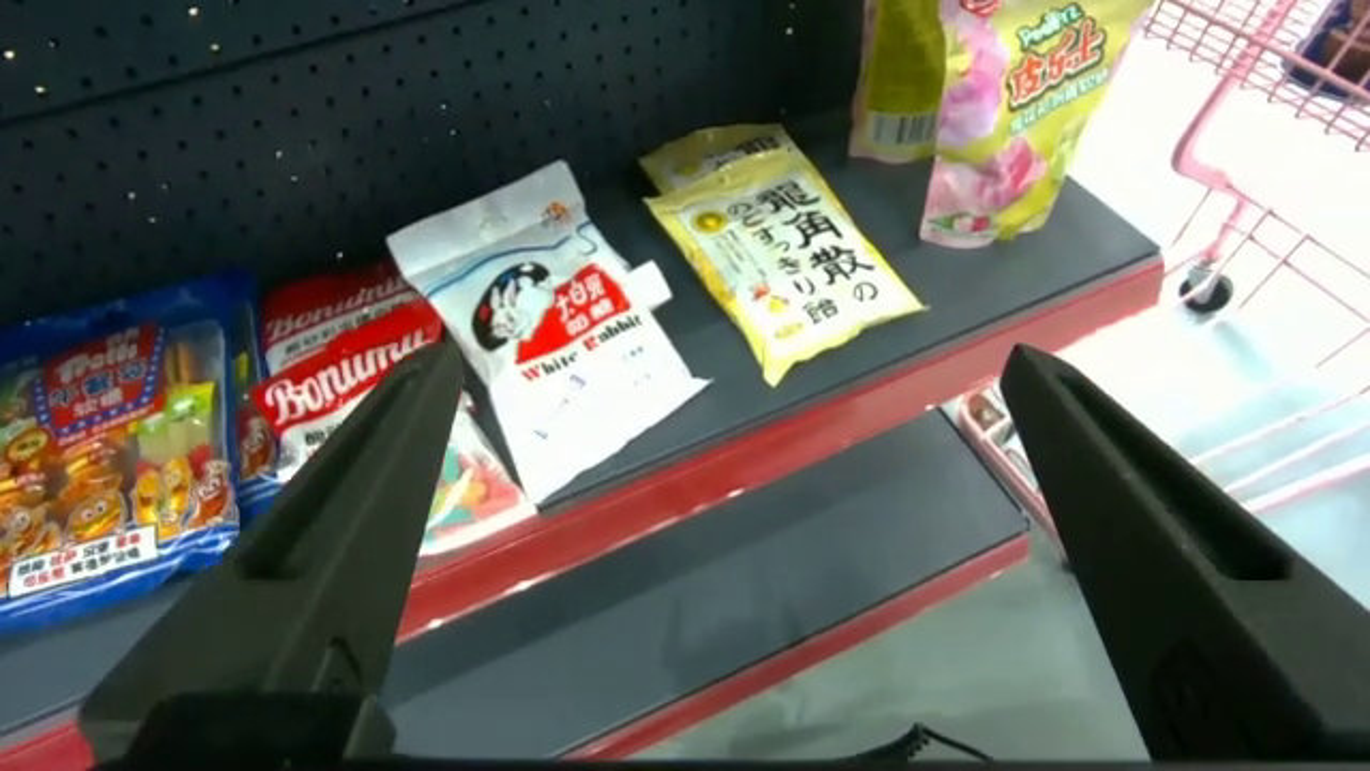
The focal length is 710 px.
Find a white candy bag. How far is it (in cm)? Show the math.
Pixel: (510, 264)
Edge pixels: (473, 364), (628, 277)
Apparent size = sqrt((628 - 473)**2 + (364 - 277)**2) = 178 px
Real size ~ 12.0 cm
Depth = focal length * real size / apparent size = 710 * 12.0 / 178 = 47.9 cm
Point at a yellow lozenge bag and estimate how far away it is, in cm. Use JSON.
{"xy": [801, 281], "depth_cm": 50.4}
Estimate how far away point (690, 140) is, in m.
0.62
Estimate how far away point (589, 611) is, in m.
0.80
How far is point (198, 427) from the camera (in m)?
0.45
